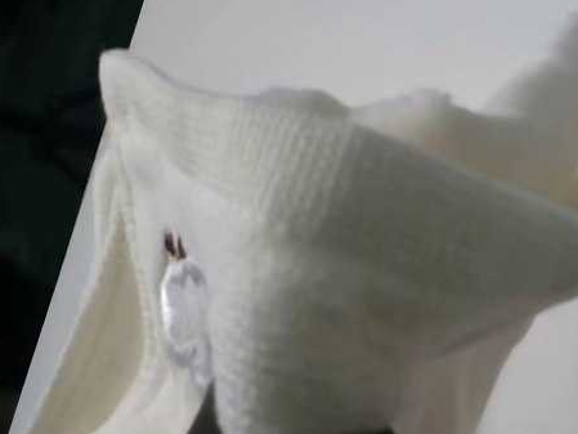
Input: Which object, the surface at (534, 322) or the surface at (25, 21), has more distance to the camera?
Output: The surface at (25, 21).
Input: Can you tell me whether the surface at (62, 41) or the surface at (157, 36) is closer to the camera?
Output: The surface at (157, 36).
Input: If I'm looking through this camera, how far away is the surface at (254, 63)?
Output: 16.7 in.
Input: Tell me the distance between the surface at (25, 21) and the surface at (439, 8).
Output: 74.9 in.
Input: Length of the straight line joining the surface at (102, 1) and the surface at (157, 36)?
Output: 63.3 in.
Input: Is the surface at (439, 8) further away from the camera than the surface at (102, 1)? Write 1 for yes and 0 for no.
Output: 0
